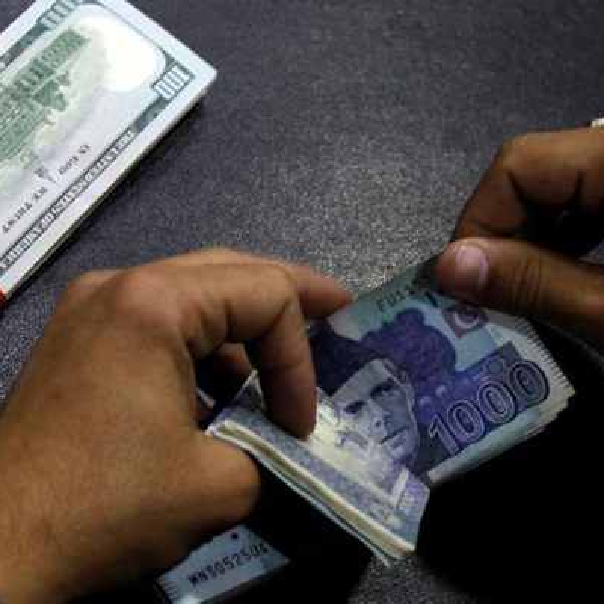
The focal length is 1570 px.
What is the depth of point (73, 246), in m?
0.538
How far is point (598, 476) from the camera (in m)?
0.511
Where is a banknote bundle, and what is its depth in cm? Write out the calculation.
Location: (402, 405)
Endpoints: (272, 471), (538, 338)
Apparent size = sqrt((538 - 272)**2 + (471 - 338)**2) = 297 px
True size ~ 9.3 cm
Depth = focal length * true size / apparent size = 1570 * 9.3 / 297 = 49.2 cm
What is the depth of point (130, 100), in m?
0.551
